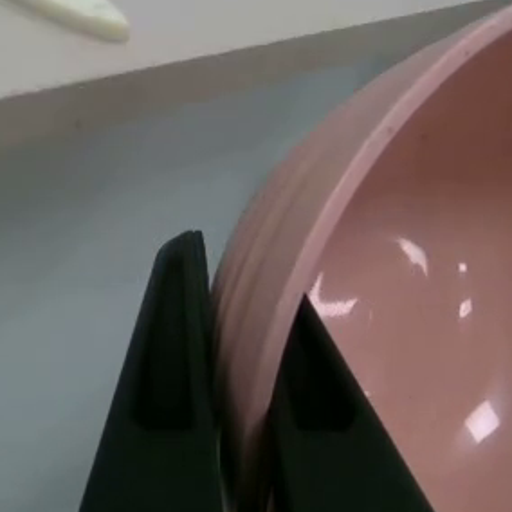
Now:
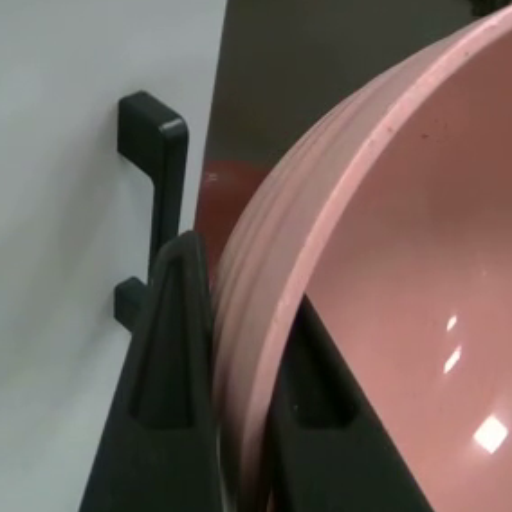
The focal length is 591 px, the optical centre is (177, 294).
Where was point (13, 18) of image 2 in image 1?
[227, 158]
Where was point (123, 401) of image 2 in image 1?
on the gripper
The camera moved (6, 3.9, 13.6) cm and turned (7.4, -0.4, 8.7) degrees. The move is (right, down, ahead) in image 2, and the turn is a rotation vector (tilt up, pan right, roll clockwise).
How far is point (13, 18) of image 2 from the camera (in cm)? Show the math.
In image 1: (227, 158)
Lens distortion: small
With the camera's turn undone = (227, 158) rotated by (-7.4, 0.4, -8.7) degrees = (215, 230)
Disparity in y = 230 - 18 = 212 px
Pixels from centre = 230 - 294 = -64 px
Depth = (focal length * move down - pixels from centre * move ahead) / disparity = (591 * 3.9 - (-64) * 13.6) / 212 = (2304.9 - (-870.4)) / 212 = 3175.3 / 212 = 15.0 cm
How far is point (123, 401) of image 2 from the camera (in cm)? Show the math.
In image 1: it moves with the camera, so can't triangulate
Estimated depth ~ 8.0 cm
